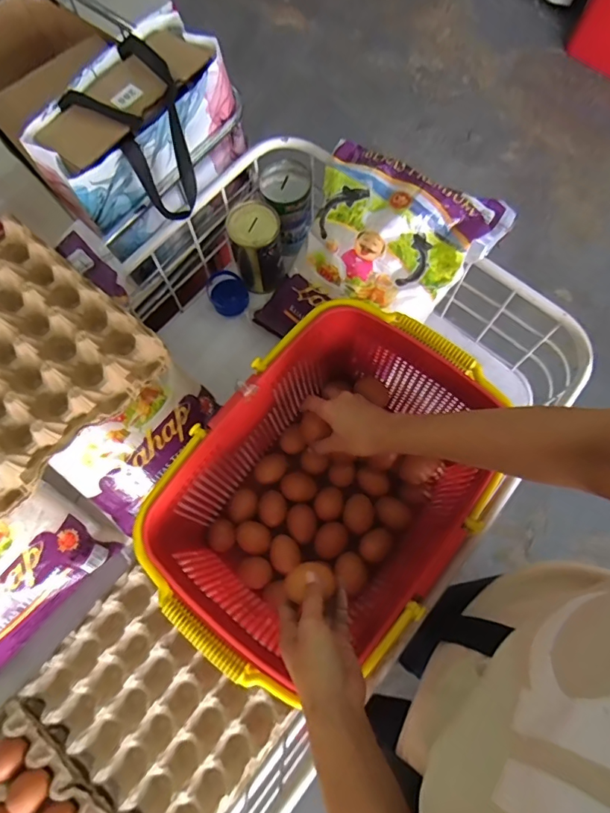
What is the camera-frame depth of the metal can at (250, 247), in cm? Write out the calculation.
Edges: (251, 199), (258, 294)
True size across the line of sight ≈ 16.1 cm
Apparent size = √((258 − 251)² + (294 − 199)²) = 95 px
Focal length ≈ 470 px
Depth = focal length × true size ÷ apparent size = 470 × 16.1 ÷ 95 = 79.7 cm
